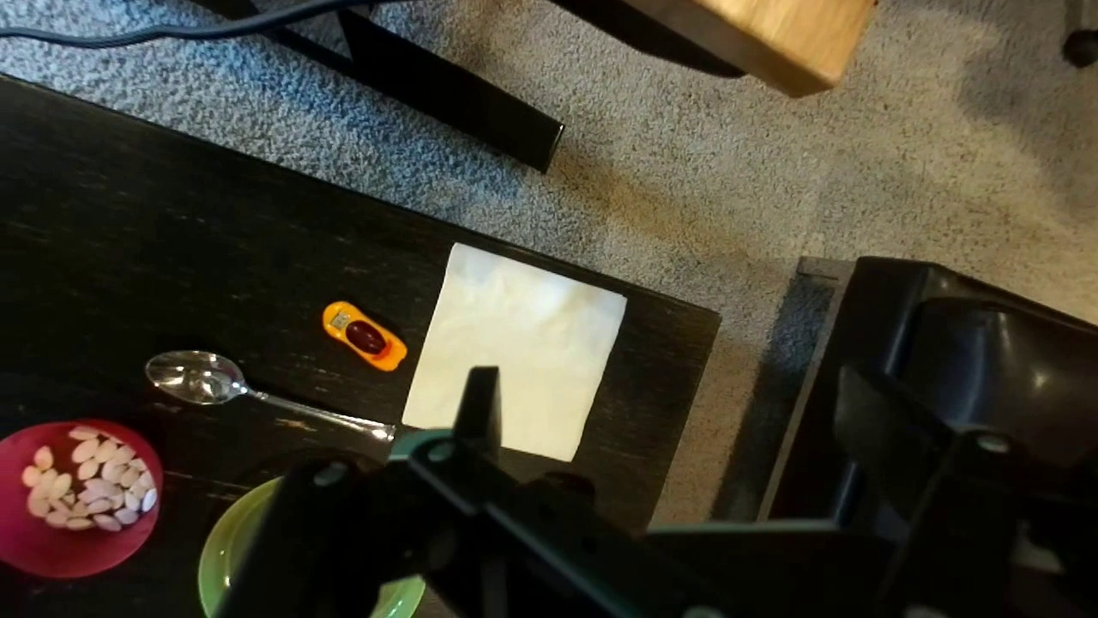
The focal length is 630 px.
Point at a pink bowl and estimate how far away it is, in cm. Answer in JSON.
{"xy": [76, 558], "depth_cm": 49.7}
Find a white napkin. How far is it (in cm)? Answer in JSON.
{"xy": [522, 342], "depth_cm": 56.4}
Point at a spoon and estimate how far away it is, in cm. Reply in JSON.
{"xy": [202, 378], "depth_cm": 50.1}
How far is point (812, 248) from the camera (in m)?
1.079
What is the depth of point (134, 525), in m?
0.513
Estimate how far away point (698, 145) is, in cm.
101.4
